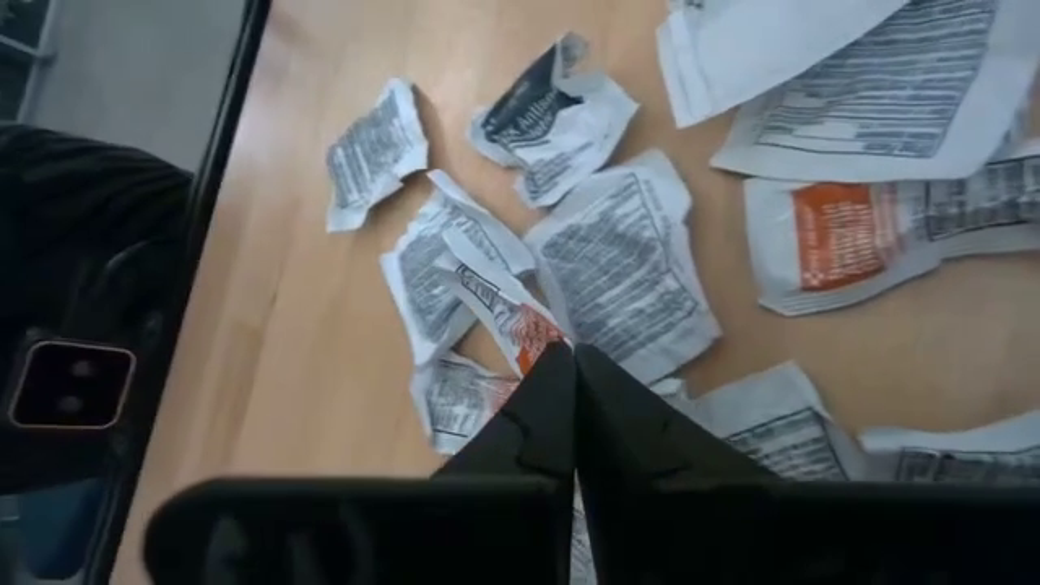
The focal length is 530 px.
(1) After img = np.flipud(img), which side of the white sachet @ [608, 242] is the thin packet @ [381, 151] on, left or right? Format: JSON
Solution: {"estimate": "left"}
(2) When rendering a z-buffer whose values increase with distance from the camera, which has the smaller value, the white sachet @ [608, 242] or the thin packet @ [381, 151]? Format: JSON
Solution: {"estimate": "the white sachet"}
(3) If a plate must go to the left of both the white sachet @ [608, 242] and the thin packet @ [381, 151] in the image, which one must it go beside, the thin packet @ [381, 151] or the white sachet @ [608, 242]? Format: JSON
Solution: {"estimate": "the thin packet"}
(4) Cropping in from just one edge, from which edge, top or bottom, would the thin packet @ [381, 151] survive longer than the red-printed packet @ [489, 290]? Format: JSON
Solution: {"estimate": "bottom"}
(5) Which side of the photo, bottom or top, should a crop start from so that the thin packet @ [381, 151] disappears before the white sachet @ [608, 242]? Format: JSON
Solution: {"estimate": "top"}
